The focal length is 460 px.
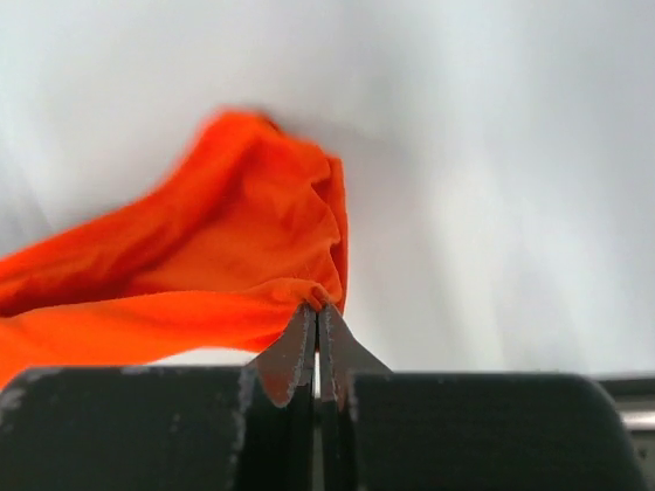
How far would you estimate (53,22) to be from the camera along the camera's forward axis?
0.484 m

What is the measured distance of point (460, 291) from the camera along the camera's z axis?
1.310 feet

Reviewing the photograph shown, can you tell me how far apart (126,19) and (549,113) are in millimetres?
415

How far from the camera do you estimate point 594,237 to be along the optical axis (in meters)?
0.349

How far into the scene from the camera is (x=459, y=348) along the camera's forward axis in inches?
16.32

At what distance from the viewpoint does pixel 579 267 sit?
359 mm

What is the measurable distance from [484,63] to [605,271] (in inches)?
7.46

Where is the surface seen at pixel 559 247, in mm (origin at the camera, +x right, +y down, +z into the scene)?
(187, 2, 360)

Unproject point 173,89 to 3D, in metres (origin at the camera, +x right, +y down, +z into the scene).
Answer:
(-0.158, -0.160, 0.449)

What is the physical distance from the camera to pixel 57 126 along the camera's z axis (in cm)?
52.3

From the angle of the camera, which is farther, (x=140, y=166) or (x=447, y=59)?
(x=140, y=166)

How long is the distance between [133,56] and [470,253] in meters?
0.393

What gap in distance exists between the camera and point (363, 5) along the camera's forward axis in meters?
0.362

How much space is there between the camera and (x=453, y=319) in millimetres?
408

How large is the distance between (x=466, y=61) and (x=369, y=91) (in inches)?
3.20

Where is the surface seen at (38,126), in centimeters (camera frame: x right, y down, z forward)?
(-35.9, -14.7, 53.5)

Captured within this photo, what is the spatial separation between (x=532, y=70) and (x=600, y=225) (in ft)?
0.426

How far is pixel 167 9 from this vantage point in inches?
16.87

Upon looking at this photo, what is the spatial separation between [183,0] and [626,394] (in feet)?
1.742

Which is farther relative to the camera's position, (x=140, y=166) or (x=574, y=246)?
(x=140, y=166)
